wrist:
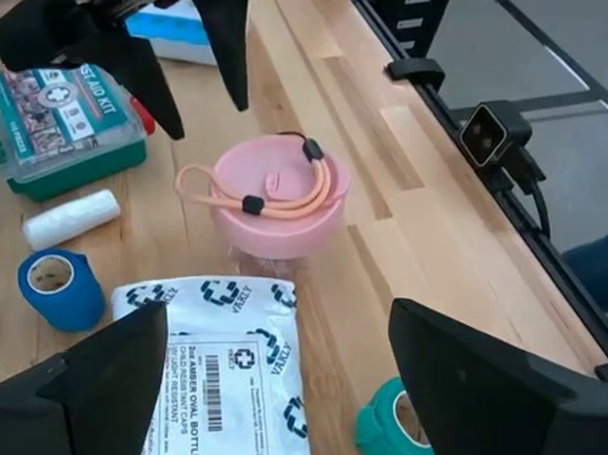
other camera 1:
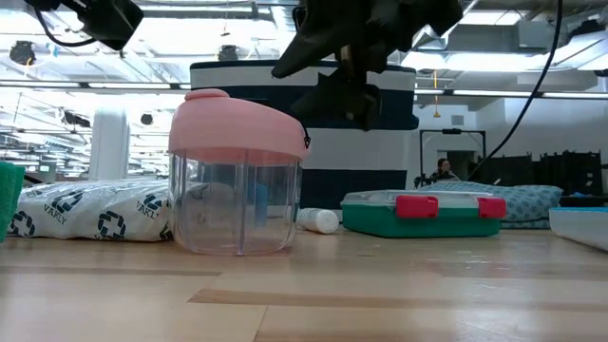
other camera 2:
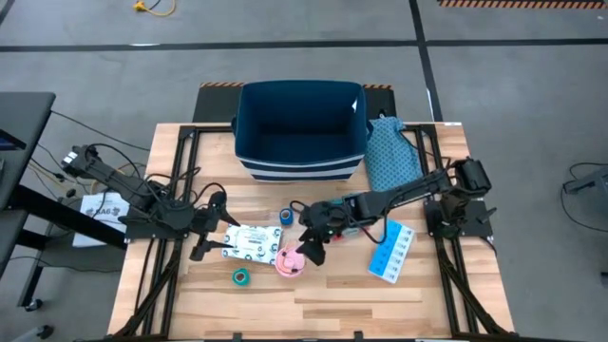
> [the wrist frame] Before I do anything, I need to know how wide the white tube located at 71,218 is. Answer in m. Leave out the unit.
0.029
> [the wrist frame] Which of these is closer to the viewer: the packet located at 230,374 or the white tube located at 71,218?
packet
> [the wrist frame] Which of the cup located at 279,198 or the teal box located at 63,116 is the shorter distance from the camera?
cup
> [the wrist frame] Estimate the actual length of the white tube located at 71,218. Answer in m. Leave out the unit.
0.074
